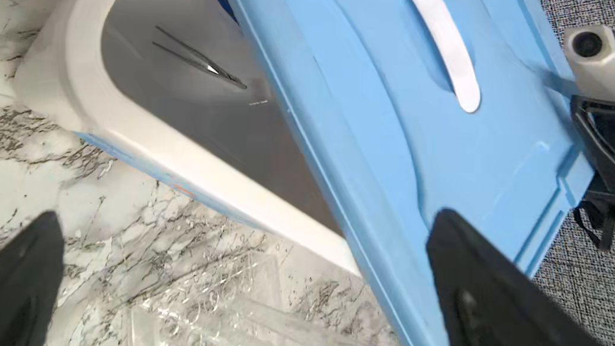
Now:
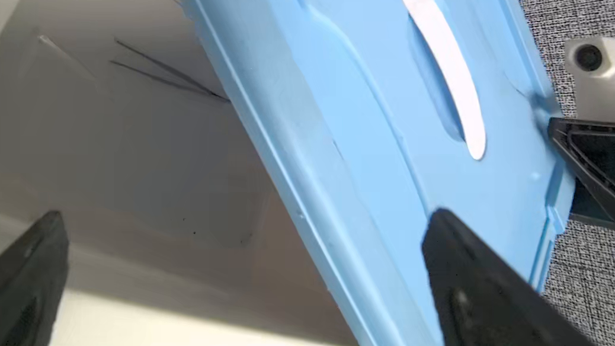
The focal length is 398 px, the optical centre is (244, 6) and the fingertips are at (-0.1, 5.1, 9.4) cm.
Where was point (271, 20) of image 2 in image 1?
out of view
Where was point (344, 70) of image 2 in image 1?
[335, 16]
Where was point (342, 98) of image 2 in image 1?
[333, 35]
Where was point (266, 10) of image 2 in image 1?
out of view
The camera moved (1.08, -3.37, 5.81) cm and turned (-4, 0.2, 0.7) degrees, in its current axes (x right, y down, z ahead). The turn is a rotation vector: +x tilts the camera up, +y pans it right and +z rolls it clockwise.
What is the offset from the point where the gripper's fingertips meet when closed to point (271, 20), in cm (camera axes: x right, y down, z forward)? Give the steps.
In image 1: out of view, so can't triangulate
Depth ≈ 13.4 cm
Right of the camera = (x - centre x) · depth / focal length = (271 - 244) · 13.4 / 398 = 0.9 cm
Down from the camera = (y - centre y) · depth / focal length = (20 - 6) · 13.4 / 398 = 0.5 cm
From the fingertips = (right, down, depth) - fingertips = (0.9, 0.5, 13.4) - (-0.1, 5.1, 9.4) = (1.0, -4.6, 4.0) cm
Between the fingers? no
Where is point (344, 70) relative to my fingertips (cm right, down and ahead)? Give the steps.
In image 1: (335, 16)
Lens distortion: small
Corrected for the turn = (335, 16) rotated by (4, -0.2, -0.7) degrees = (334, -13)
Parallax in y = -13 - 70 = -83 px
Pixels from centre = -13 - 6 = -19 px
Depth = (focal length · move down - pixels from centre · move ahead) / parallax = (398 · (-3.37) - (-19) · 5.81) / (-83) = (-1341.26 - (-110.39)) / (-83) = -1230.87 / (-83) = 14.8 cm
Right of the camera ≈ 3.7 cm
Down from the camera ≈ 2.2 cm
From the fingertips = (right, down, depth) - fingertips = (3.7, 2.2, 14.8) - (-0.1, 5.1, 9.4) = (3.8, -2.9, 5.4) cm
Between the fingers? no
